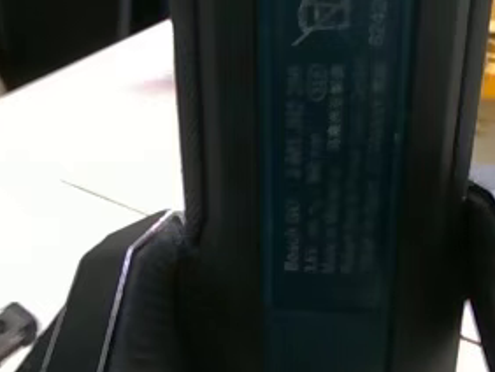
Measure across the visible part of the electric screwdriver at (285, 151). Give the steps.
Real size ≈ 3.2 cm
Edges: (183, 151), (471, 151)
Apparent size = 471 - 183 = 288 px
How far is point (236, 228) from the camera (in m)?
0.076
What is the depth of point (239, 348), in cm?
8.2
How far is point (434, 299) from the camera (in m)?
0.080
